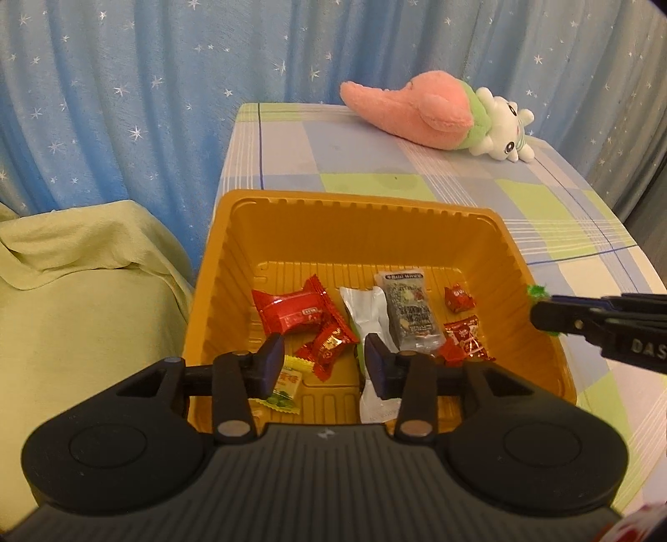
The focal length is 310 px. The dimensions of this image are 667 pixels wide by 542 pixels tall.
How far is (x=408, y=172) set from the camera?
42.9 centimetres

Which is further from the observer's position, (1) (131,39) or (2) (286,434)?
(1) (131,39)

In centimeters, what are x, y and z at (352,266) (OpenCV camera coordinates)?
(2.6, 0.2, 30.5)

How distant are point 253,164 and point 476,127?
354 mm

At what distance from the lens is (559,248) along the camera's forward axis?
14.54 inches

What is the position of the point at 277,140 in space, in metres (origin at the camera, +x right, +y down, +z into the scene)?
(-0.075, -0.190, 0.447)

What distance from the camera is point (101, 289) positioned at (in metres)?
0.616

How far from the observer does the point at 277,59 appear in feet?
1.700

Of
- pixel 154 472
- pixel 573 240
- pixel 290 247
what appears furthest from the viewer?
pixel 573 240

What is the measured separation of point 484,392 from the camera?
7.1cm

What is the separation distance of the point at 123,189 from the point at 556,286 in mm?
950

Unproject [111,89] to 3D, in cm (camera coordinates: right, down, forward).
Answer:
(-45.1, -36.6, 45.7)

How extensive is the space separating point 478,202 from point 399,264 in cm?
19.6

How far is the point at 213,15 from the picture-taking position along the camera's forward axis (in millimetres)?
421

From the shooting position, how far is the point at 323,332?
232 mm

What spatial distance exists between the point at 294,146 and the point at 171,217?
1.656ft

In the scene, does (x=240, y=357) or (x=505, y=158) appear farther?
(x=505, y=158)

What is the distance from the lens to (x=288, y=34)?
1.576 feet

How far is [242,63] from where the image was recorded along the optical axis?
1.696 ft

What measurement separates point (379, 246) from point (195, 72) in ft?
1.780

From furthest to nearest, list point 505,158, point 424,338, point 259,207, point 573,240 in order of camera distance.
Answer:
point 505,158, point 573,240, point 259,207, point 424,338

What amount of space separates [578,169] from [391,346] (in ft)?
3.632

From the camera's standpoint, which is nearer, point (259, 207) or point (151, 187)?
point (259, 207)
